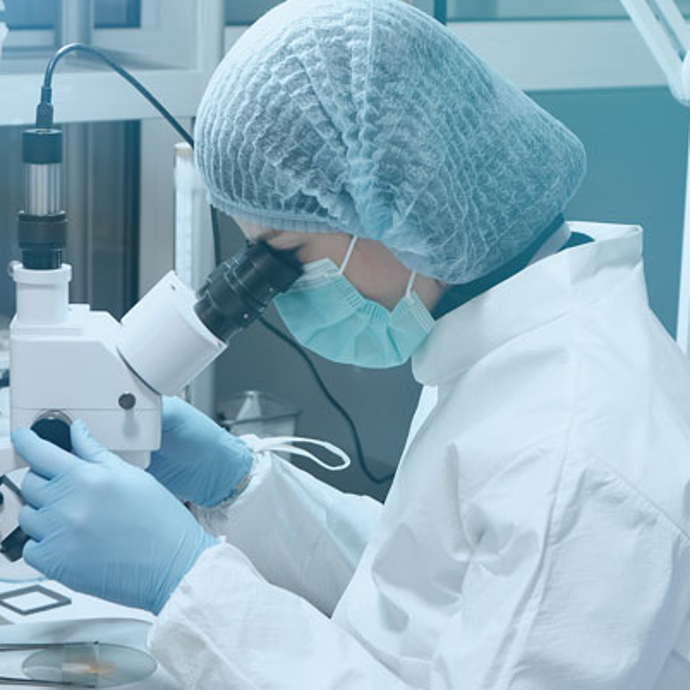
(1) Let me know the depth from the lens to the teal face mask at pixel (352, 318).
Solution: around 193.9 cm
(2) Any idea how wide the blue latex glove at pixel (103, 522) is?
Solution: around 11.5 cm
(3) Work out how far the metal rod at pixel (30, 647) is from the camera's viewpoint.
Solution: around 199.6 cm
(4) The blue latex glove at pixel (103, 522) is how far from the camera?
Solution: around 189.3 cm
